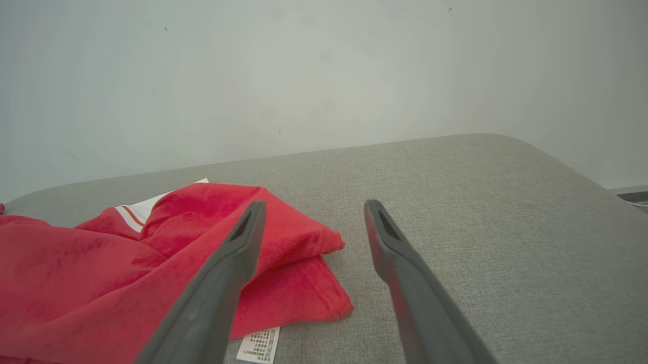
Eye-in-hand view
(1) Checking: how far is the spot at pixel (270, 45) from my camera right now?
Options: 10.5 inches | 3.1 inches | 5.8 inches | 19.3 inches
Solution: 19.3 inches
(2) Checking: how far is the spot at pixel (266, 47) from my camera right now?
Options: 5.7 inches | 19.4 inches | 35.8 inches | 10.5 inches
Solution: 19.4 inches
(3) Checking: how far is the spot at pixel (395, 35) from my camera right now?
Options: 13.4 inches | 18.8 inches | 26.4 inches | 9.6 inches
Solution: 18.8 inches
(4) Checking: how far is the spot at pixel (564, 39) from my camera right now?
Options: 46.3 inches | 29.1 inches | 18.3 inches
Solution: 18.3 inches
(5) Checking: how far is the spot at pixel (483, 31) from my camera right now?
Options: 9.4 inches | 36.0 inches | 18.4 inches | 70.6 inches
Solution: 18.4 inches
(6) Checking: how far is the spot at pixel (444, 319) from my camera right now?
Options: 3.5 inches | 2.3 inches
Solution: 2.3 inches
